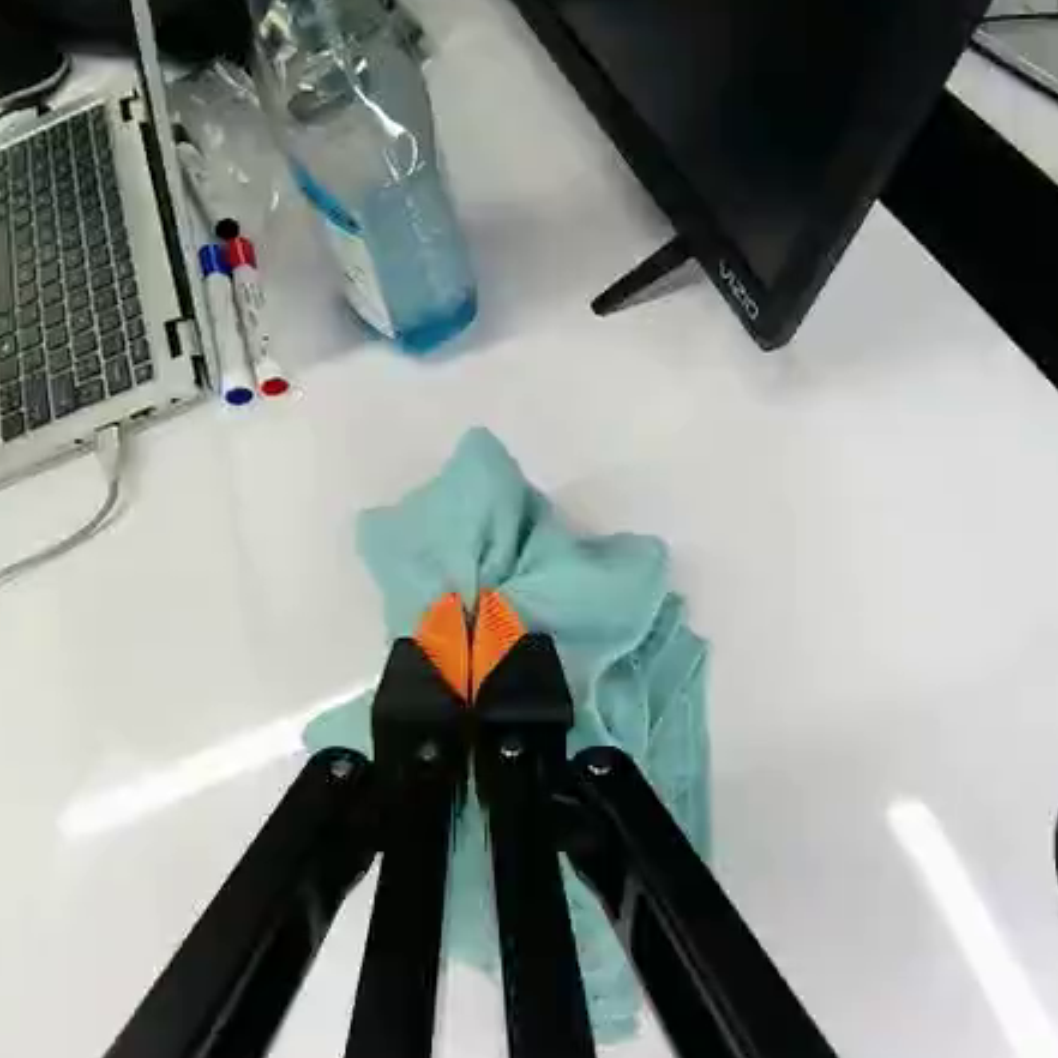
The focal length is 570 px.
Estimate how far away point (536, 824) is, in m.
0.110
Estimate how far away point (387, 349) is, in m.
0.340
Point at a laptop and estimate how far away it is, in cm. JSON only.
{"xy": [39, 255], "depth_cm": 39.2}
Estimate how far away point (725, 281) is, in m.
0.262
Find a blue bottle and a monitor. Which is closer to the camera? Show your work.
Blue bottle: at (341, 87), depth ≈ 21.4 cm
Monitor: at (764, 63), depth ≈ 19.3 cm
Comparison: 19.3 < 21.4
Answer: monitor
